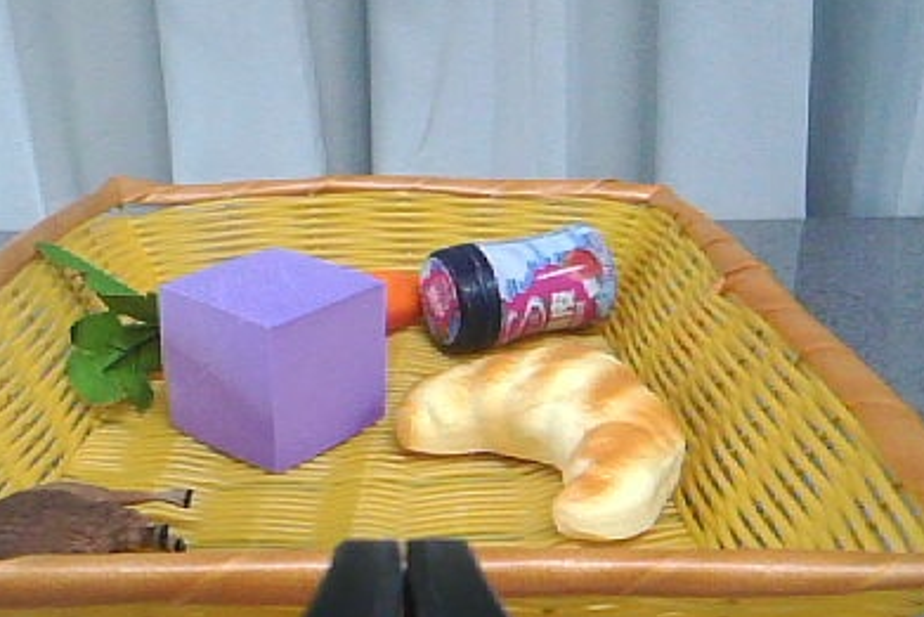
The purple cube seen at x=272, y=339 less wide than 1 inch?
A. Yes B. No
B
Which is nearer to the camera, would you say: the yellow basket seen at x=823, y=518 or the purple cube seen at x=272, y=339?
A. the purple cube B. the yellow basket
B
